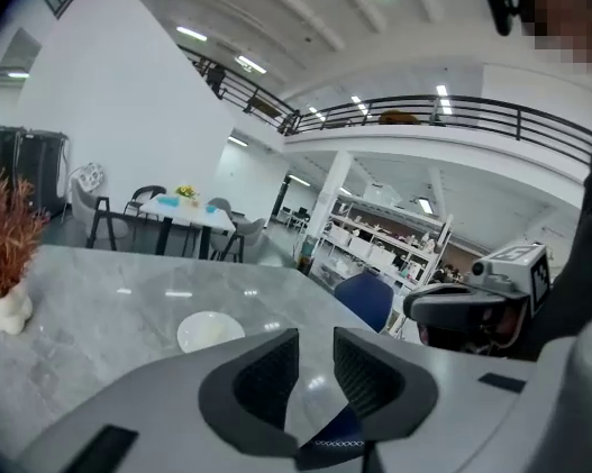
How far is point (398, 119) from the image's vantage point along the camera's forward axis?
2.46m

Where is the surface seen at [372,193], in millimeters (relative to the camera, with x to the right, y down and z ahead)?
(1129, -650, 2338)

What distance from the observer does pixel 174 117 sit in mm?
2039

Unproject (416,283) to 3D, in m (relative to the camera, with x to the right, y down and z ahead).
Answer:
(1.458, 0.573, 1.720)

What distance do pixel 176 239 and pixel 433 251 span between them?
11.439ft

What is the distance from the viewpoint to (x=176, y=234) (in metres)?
2.54

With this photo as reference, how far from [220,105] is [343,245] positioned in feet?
10.12

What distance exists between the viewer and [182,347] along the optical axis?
27.9cm

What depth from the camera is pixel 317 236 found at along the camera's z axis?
3.09 meters

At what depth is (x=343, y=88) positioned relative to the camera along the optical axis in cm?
448.2

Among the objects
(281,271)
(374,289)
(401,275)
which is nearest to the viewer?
(281,271)

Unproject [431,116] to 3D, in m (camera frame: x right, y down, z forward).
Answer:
(1.972, -1.848, 1.767)

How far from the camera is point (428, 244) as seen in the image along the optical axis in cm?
172.2

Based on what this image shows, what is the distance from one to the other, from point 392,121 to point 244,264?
11.795 feet

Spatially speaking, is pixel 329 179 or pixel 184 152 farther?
pixel 329 179

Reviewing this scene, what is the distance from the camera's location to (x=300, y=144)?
405.4 cm

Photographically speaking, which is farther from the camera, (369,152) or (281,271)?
(369,152)

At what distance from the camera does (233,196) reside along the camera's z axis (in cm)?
521.4

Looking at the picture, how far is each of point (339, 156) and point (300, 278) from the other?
285.7cm

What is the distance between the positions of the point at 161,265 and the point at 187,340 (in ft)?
1.10

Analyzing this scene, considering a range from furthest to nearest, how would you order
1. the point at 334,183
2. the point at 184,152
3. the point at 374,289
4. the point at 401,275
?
1. the point at 334,183
2. the point at 184,152
3. the point at 401,275
4. the point at 374,289

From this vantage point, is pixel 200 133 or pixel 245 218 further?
pixel 245 218

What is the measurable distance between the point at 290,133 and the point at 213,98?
2.91 metres
